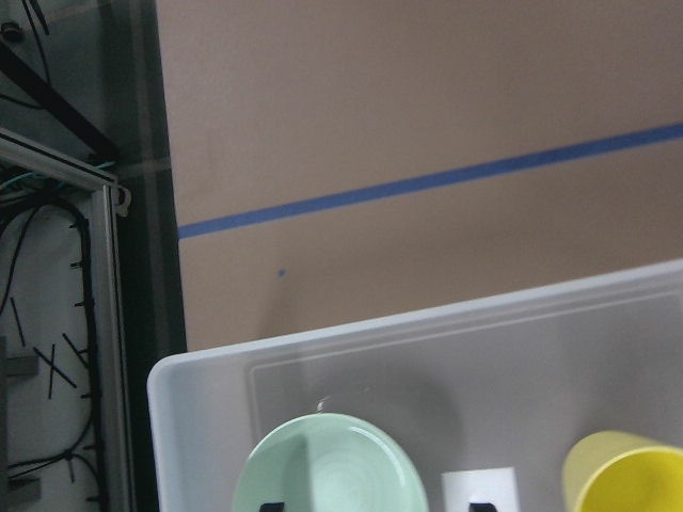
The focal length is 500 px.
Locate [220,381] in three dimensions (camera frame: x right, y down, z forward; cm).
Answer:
(-8.9, 8.9, 36.2)

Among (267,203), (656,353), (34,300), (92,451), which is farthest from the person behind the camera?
(34,300)

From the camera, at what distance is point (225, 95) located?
39.1 cm

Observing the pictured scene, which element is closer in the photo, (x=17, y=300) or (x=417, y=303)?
(x=417, y=303)

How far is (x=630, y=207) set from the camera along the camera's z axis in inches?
12.58

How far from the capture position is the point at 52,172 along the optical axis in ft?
3.658

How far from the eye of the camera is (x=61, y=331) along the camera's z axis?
1.248 m

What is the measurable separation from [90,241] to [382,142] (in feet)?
3.667

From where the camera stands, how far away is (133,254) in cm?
132.6

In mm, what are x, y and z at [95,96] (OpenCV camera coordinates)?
(-705, -465, 1418)

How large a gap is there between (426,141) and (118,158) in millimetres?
1241

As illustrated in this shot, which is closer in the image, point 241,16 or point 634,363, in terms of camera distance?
point 634,363

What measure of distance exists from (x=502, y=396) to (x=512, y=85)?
0.211 m

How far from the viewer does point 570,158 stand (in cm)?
33.1

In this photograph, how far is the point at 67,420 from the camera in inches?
48.02

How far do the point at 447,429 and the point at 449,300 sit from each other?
0.085 meters

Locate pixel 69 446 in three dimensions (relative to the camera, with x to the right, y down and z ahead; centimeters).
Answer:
(-66.6, 45.9, 121.1)

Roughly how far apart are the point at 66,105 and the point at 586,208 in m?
1.277

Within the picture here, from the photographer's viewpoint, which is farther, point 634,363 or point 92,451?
point 92,451

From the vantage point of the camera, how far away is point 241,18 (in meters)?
0.395

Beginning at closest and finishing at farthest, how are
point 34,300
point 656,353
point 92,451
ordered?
point 656,353
point 92,451
point 34,300

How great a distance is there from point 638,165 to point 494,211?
9.5cm

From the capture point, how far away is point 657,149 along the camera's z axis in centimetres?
32.0
